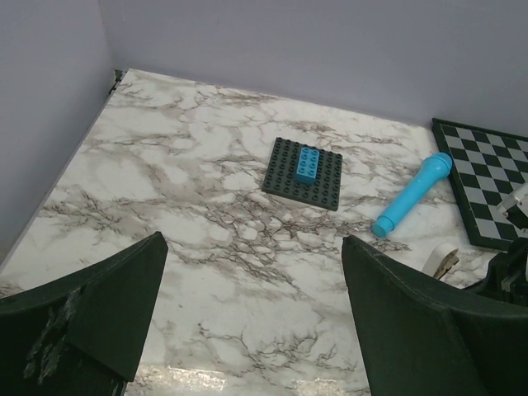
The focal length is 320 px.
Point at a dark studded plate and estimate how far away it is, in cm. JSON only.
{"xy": [322, 194], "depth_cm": 53.4}
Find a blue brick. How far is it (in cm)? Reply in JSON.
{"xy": [308, 158], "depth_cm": 54.7}
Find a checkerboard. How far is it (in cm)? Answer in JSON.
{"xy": [490, 158], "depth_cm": 65.2}
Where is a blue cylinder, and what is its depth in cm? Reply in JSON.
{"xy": [437, 165], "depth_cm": 57.7}
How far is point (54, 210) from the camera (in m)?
0.446
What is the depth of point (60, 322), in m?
0.074
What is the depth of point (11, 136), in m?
0.419
